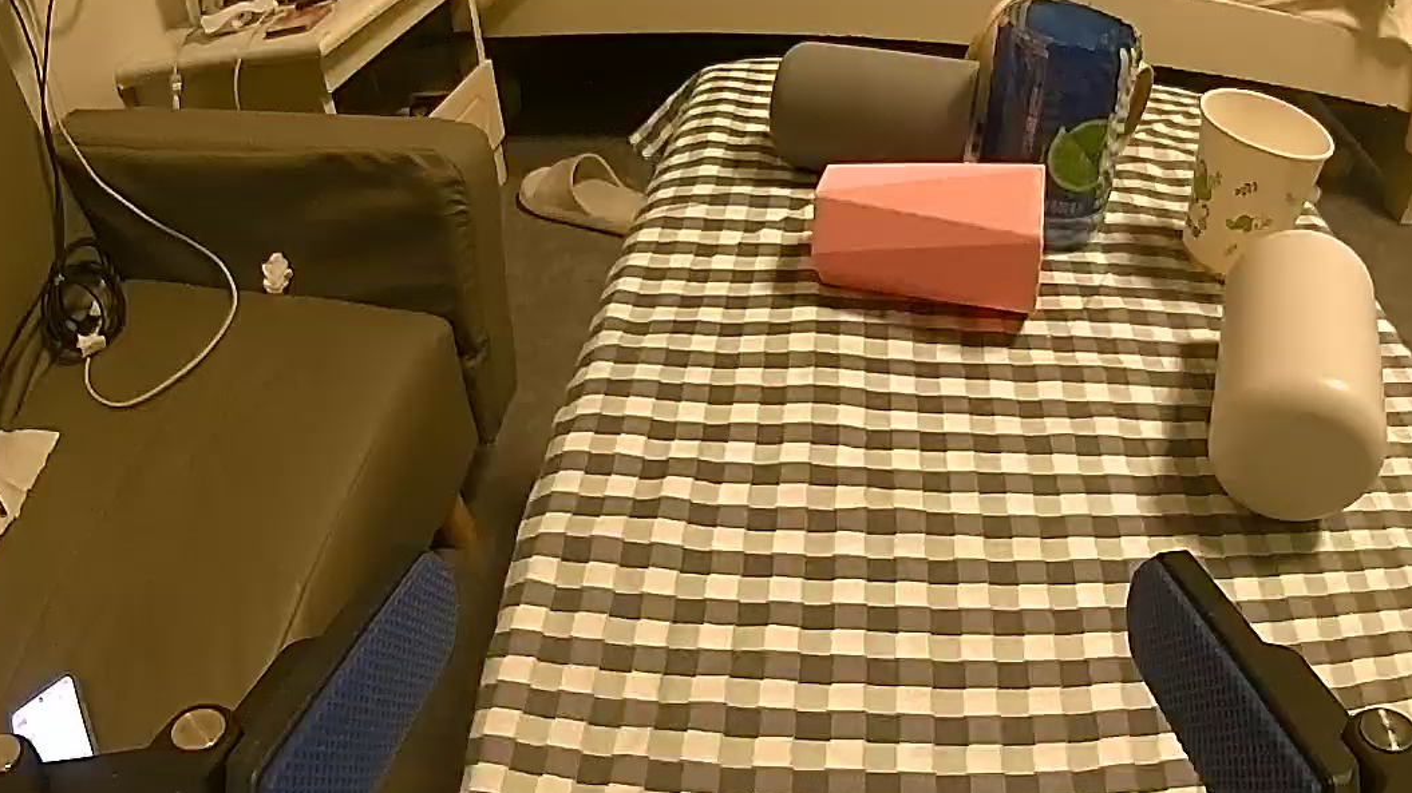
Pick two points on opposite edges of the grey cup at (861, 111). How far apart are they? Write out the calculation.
Physical span ≈ 10.1 cm
Edges: (770, 103), (969, 121)
Span in pixels = √((969 − 770)² + (121 − 103)²) = 200 px
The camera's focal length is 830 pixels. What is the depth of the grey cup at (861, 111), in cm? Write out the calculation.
Distance = focal length × physical span / span in pixels = 830 × 10.1 / 200 = 41.9 cm
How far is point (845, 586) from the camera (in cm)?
25.7
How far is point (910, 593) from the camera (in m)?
0.255
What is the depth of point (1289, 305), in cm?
26.7
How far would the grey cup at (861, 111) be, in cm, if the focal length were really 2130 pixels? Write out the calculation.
Distance = focal length × physical span / span in pixels = 2130 × 10.1 / 200 = 107.6 cm
